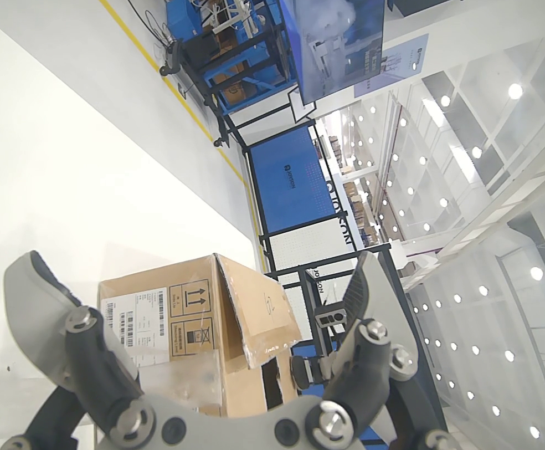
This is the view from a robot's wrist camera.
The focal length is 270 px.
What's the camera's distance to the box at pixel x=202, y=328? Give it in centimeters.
~24 centimetres
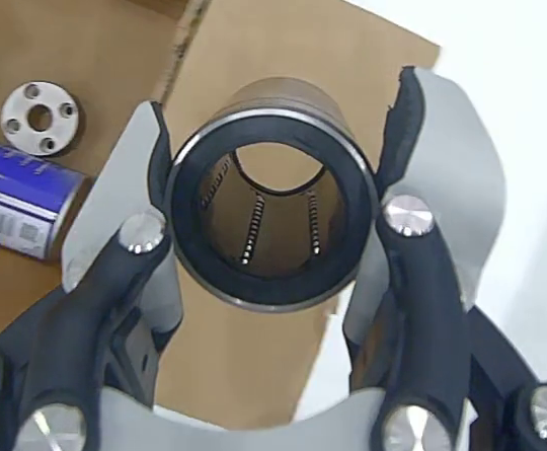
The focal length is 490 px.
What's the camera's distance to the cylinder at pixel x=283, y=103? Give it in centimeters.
~10 centimetres
